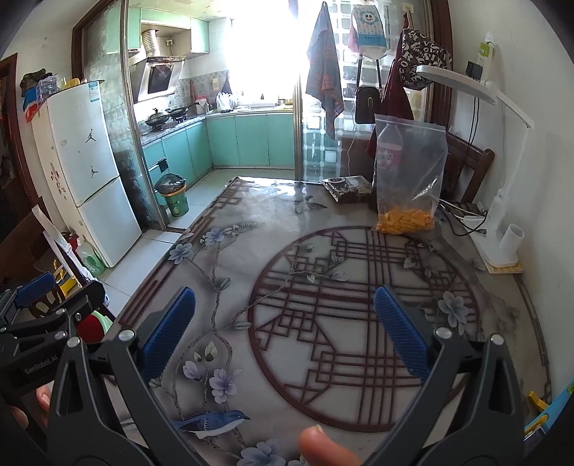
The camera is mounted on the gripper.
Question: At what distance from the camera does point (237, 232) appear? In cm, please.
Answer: About 50.6 centimetres

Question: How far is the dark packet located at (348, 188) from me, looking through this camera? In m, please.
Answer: About 0.590 metres

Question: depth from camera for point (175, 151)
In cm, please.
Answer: About 208.3 centimetres

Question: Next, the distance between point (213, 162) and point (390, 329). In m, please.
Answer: About 3.105 metres

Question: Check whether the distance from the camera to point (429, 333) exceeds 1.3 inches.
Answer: Yep

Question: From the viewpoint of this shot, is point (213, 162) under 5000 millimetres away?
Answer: Yep

